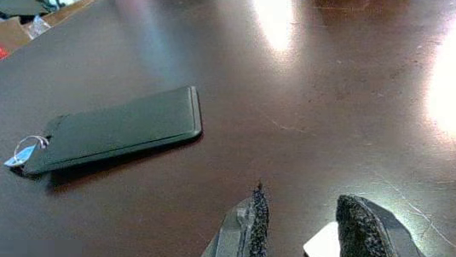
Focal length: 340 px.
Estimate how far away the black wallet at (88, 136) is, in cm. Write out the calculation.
Real size ≈ 13.5 cm
Edges: (13, 154), (200, 110)
Size in the image = √((200 - 13)² + (154 - 110)²) = 192 px
Depth = focal length × real size / size in the image = 340 × 13.5 / 192 = 23.9 cm
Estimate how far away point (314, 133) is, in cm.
19.2
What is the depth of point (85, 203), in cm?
19.0
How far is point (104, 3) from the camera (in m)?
0.509
